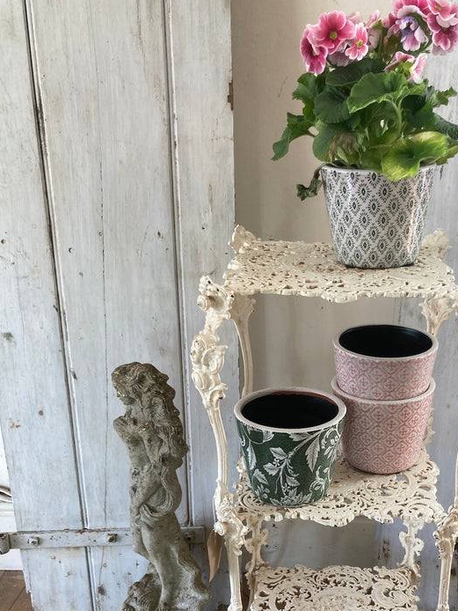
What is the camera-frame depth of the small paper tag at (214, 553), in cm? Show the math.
Edges: (212, 529), (212, 580)
Physical size across the view: about 9.3 cm
Apparent size = 580 - 529 = 51 px
Focal length: about 690 px
Distance from the camera = focal length * physical size / apparent size = 690 * 9.3 / 51 = 125.8 cm
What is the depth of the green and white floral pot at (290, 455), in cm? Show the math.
Edges: (290, 388), (290, 508)
Physical size across the view: about 18.3 cm
Apparent size = 508 - 388 = 120 px
Distance from the camera = focal length * physical size / apparent size = 690 * 18.3 / 120 = 105.2 cm
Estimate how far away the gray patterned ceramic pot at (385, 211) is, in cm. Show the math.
Edges: (320, 170), (436, 169)
Physical size across the view: about 17.0 cm
Apparent size = sqrt((436 - 320)^2 + (170 - 169)^2) = 116 px
Distance from the camera = focal length * physical size / apparent size = 690 * 17.0 / 116 = 101.1 cm
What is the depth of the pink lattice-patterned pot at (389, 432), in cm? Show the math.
Edges: (332, 389), (435, 389)
Physical size across the view: about 16.7 cm
Apparent size = 435 - 332 = 103 px
Distance from the camera = focal length * physical size / apparent size = 690 * 16.7 / 103 = 111.9 cm
